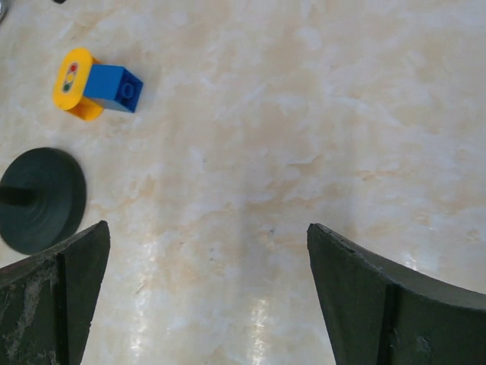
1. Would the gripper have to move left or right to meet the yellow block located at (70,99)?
Left.
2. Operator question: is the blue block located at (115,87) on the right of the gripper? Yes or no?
No.
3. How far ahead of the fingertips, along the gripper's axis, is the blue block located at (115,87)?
17.1 cm.
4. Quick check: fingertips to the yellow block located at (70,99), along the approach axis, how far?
17.8 cm.
